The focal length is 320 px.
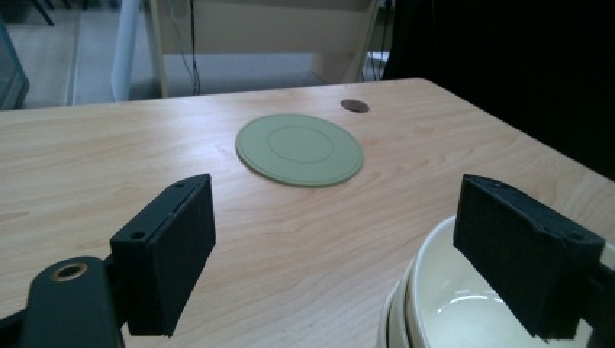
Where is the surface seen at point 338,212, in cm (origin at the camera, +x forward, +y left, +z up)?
(31.9, -3.1, -3.9)

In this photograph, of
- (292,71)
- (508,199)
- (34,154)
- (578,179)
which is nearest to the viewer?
(508,199)

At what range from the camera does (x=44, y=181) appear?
0.294 meters

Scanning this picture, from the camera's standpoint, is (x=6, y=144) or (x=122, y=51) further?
(x=122, y=51)

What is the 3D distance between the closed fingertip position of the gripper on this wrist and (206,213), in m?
0.045

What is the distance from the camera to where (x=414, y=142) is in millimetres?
454

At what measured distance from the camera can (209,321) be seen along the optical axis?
21.7 centimetres

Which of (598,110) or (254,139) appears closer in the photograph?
(254,139)

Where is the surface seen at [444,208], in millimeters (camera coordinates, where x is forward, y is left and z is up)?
(349, -152, -38)

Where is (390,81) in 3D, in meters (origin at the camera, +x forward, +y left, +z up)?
(0.638, -0.169, 0.187)

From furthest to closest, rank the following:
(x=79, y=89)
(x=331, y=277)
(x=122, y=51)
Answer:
(x=79, y=89)
(x=122, y=51)
(x=331, y=277)

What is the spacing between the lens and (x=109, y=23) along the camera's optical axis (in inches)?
104.04

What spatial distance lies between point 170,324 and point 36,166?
13.40 inches

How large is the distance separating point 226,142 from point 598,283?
36.6 centimetres

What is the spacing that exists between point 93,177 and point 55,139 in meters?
0.088

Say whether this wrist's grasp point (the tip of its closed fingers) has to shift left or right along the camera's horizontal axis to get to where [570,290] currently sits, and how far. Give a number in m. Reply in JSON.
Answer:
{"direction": "right", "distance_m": 0.045}

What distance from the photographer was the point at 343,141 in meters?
0.420

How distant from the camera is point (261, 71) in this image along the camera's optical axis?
92.47 inches

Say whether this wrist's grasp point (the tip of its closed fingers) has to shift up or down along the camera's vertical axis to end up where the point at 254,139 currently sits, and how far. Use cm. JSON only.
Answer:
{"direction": "up", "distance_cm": 5.0}

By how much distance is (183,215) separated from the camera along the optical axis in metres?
0.077

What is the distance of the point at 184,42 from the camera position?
1432mm

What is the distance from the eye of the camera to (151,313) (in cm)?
6.7

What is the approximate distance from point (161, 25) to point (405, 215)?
145.2 cm

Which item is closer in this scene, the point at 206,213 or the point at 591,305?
the point at 591,305

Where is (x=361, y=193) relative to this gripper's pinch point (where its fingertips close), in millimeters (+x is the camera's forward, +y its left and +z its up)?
(234, -50, -14)

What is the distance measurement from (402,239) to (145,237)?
0.273m

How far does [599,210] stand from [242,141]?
452 mm
